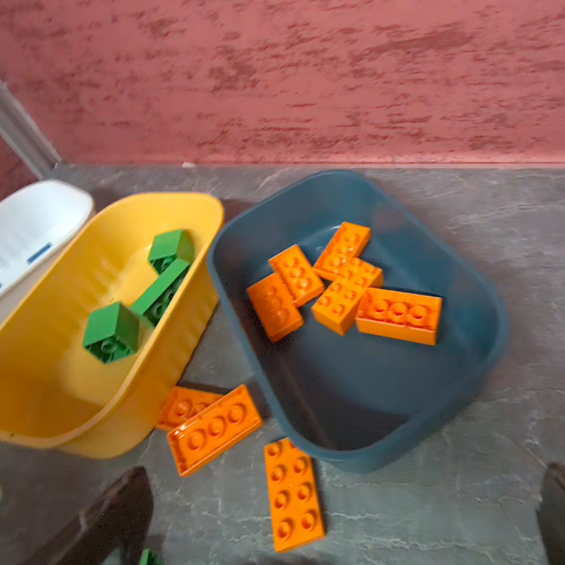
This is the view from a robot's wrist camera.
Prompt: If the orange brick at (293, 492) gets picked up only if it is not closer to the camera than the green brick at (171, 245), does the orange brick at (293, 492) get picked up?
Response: no

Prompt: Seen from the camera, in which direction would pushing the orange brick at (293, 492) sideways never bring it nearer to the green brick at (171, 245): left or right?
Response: right

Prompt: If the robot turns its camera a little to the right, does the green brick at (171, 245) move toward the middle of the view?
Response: no

